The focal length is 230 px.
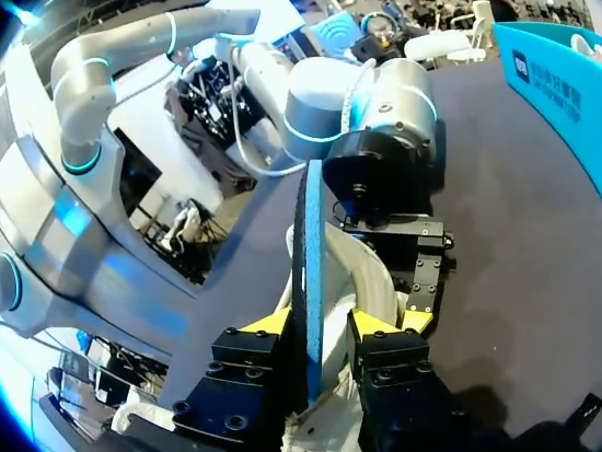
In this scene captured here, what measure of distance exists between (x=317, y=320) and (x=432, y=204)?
21.5 centimetres

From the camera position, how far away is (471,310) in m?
0.143

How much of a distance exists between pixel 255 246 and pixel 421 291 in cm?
30.1

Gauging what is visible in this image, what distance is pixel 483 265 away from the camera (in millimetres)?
157

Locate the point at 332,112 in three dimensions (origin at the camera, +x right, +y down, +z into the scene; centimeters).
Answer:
(3.8, -14.7, 26.9)

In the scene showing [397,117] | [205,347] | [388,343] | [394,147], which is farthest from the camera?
[205,347]

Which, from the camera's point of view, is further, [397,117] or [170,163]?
[170,163]

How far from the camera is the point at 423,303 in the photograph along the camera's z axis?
0.141 m

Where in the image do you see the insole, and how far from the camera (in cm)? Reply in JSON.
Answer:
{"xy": [312, 273], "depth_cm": 9.3}

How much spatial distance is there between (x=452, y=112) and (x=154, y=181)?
2636 mm

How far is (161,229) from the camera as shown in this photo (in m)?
2.297

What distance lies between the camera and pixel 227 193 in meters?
3.168

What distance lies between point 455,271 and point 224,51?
0.625m

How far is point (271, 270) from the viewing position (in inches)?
13.00

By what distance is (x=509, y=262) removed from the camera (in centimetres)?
14.0

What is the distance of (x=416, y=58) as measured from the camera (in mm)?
1005

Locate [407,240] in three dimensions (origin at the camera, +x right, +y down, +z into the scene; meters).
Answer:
(0.087, 0.012, 0.174)
